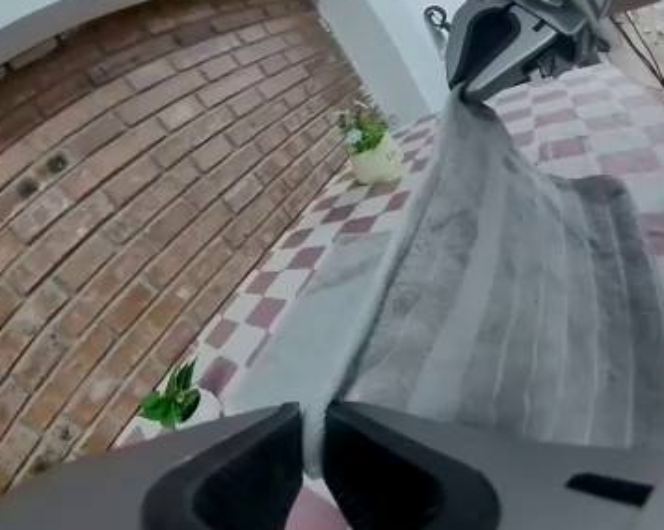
What is the true 3D distance from pixel (527,477) to pixel (465,28), in inches? Roughly is fine. Leave out the unit.
=> 13
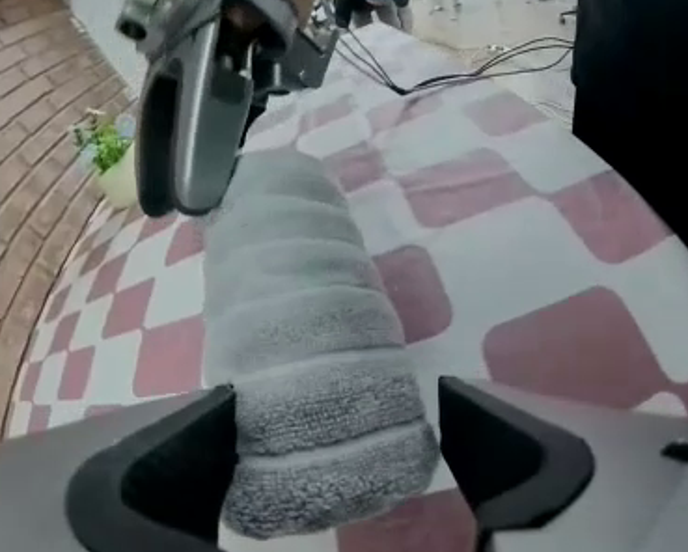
What is the true 3D distance from pixel (224,400) to pixel (558,273), in inches? Roughly is fine. Leave out the unit.
=> 7
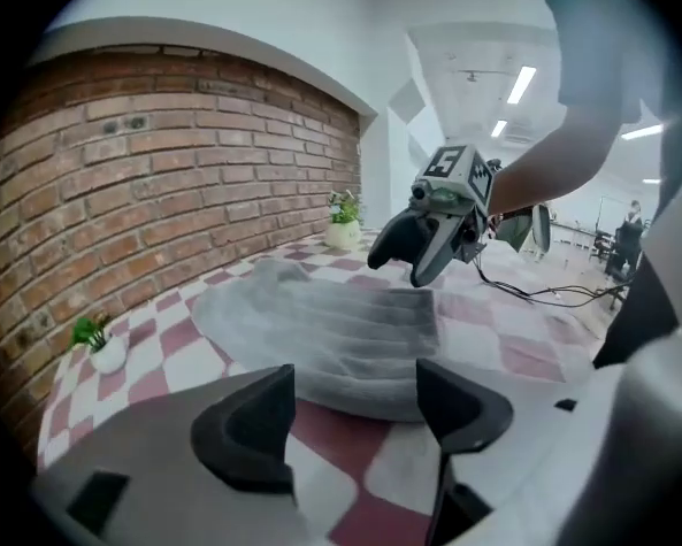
What is the true 3D distance from pixel (444,261) to pixel (372,395), in inches? Roughly is fine. Leave out the unit.
=> 6
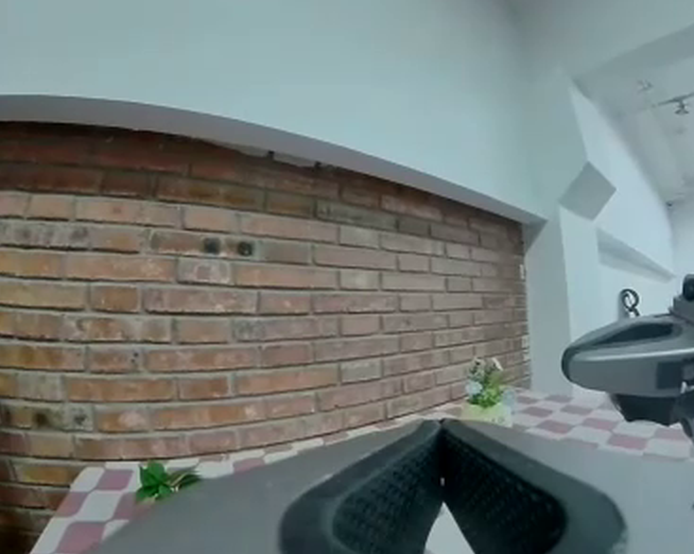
What is the true 3D distance from pixel (309,377) to pixel (466,199), in inches? Roughly is fine. Leave out the unit.
=> 28
